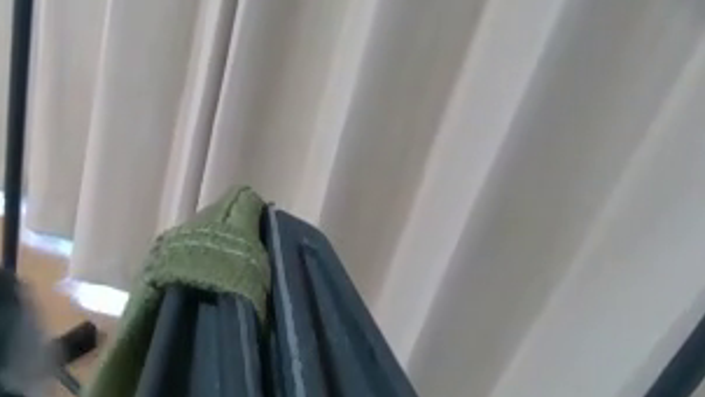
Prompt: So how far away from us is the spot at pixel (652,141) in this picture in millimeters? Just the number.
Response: 768

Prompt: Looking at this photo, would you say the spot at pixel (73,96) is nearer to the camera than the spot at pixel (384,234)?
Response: Nope

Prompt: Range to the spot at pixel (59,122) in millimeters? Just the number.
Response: 1173

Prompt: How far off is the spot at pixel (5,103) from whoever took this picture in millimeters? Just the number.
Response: 1151

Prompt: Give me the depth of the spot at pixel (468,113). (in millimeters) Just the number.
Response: 865

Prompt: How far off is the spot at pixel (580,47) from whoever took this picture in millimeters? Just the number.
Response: 773

